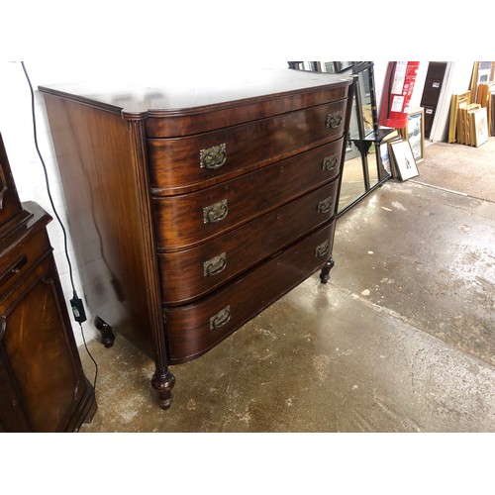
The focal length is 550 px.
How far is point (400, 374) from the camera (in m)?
2.538
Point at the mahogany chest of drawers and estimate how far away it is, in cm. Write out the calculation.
Position in the image: (199, 200)
Edges: (89, 301), (333, 75)
Apparent size = √((333 − 89)² + (301 − 75)²) = 333 px
Actual size ≈ 125.0 cm
Distance from the camera = focal length × actual size ÷ apparent size = 550 × 125.0 ÷ 333 = 206.5 cm
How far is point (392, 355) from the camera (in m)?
2.640
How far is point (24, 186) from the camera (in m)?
2.131
